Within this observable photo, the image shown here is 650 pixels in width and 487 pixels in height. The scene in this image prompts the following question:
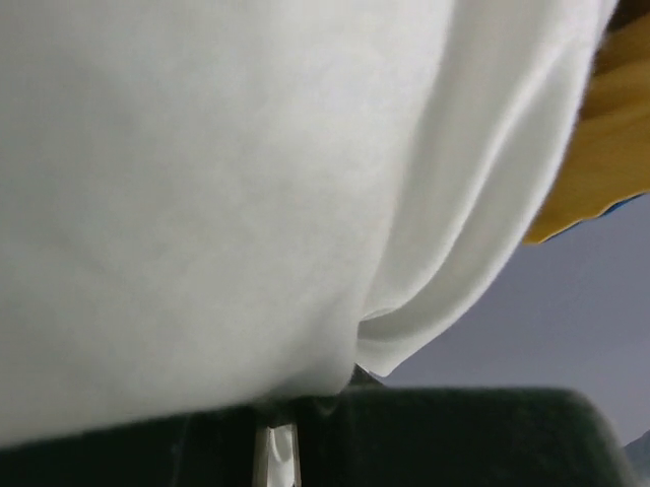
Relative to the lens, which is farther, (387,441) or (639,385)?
(639,385)

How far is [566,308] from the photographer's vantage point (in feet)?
2.24

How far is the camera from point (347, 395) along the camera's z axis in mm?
33

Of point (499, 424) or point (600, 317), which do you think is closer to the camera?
point (499, 424)

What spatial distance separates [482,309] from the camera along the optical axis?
0.74 m

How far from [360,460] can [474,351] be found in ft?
2.58

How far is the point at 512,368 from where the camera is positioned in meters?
0.73

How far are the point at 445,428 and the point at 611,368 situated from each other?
764mm

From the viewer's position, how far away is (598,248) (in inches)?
25.72

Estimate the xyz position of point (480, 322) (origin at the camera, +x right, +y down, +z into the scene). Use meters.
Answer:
(0.255, 0.130, 0.747)

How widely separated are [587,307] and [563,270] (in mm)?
63

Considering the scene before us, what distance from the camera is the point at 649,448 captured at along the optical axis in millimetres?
295

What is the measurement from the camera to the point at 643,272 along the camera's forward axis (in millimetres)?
632

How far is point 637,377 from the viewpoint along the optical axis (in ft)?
2.12

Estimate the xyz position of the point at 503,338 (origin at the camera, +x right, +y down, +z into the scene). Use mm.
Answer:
(286, 154, 732)

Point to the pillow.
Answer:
(148, 183)
